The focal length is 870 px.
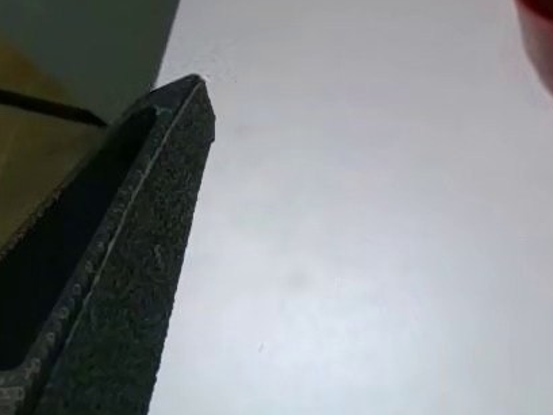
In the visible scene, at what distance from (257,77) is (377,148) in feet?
0.32

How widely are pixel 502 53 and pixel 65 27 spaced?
673 millimetres

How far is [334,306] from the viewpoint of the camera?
48.4cm

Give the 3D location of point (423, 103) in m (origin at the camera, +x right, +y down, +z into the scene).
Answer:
(0.087, -0.061, 0.511)

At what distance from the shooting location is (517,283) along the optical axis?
45.3cm

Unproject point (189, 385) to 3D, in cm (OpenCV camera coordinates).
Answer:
(-4.2, 9.4, 49.8)

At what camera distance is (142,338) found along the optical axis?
0.10 meters

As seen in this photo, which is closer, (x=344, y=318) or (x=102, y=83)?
(x=344, y=318)

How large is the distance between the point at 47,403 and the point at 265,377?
407 mm

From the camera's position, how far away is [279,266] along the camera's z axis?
50.5cm

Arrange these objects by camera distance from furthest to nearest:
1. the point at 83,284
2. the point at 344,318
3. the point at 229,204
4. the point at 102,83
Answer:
1. the point at 102,83
2. the point at 229,204
3. the point at 344,318
4. the point at 83,284

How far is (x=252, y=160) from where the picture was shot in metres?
0.54

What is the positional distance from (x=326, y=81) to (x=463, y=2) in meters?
0.10

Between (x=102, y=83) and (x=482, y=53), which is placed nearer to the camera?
(x=482, y=53)

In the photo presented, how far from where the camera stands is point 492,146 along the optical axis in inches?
19.13

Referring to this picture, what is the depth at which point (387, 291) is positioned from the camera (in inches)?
18.76

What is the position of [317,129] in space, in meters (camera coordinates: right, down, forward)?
(0.026, -0.047, 0.530)

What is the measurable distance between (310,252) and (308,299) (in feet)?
0.09

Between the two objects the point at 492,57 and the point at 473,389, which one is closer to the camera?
the point at 473,389

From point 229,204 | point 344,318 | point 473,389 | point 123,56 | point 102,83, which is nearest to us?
point 473,389

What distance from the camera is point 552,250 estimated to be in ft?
1.48

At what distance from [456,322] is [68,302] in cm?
38.8

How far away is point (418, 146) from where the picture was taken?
502mm
